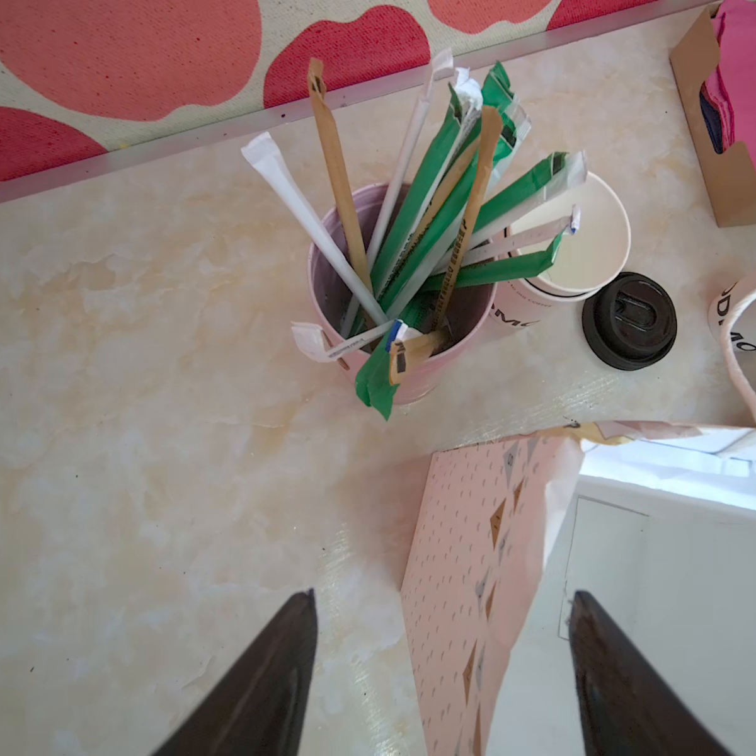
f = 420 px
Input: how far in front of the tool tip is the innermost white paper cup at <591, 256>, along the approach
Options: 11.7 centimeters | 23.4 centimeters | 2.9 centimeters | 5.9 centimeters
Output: 23.4 centimeters
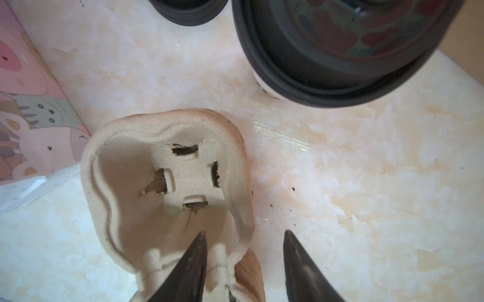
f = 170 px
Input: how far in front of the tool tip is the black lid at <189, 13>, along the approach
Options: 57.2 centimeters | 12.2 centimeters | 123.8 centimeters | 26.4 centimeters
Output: 12.2 centimeters
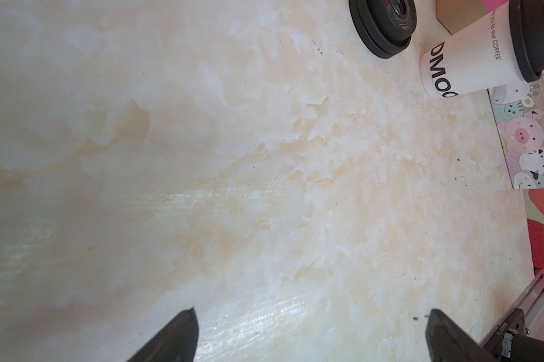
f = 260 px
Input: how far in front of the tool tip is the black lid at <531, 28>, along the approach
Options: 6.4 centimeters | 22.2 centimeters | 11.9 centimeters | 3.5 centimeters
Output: 22.2 centimeters
